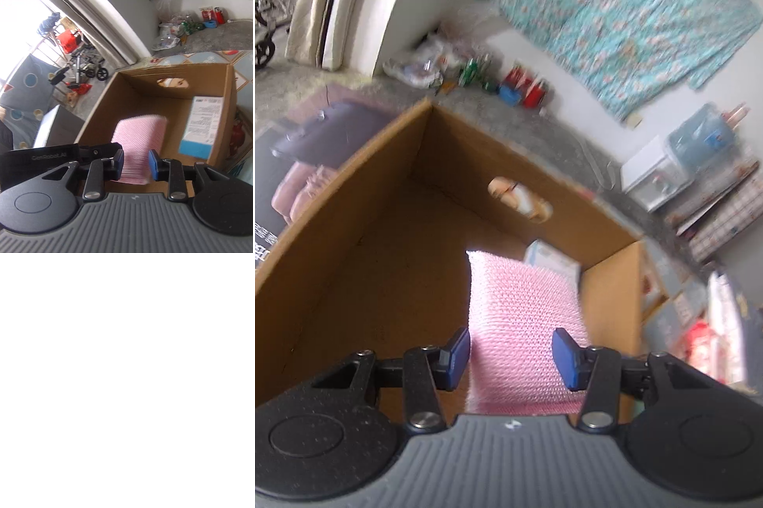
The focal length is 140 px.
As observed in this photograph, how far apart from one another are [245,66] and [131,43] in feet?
4.203

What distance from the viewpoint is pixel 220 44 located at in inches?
35.22

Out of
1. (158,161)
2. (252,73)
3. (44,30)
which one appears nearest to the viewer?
(158,161)

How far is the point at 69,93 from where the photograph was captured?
204.4 centimetres

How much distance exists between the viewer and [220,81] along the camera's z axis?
8.81 inches

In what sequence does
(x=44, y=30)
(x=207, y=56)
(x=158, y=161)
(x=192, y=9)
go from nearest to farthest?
(x=158, y=161) → (x=207, y=56) → (x=192, y=9) → (x=44, y=30)

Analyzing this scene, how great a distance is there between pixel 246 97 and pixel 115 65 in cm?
157.0

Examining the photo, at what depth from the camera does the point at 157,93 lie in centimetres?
39.8

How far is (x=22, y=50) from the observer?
1.684 metres

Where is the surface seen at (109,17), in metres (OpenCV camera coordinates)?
(-0.182, -1.012, 1.085)

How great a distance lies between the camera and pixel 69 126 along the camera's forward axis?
1230 mm

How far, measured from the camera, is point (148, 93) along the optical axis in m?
0.424

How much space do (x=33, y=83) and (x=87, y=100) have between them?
990 millimetres

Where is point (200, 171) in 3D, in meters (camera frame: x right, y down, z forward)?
(0.043, 0.027, 0.075)

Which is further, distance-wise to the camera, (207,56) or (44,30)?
(44,30)

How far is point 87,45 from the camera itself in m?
1.470

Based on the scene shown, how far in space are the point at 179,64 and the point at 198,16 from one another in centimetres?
152.7

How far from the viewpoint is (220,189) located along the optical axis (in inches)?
2.09

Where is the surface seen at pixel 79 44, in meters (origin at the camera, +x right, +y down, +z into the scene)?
(-0.625, -1.044, 1.600)

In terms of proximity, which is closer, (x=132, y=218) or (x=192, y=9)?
(x=132, y=218)

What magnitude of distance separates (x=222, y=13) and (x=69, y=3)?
1529 mm

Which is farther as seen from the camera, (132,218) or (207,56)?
(207,56)

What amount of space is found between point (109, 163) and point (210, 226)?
0.250 feet
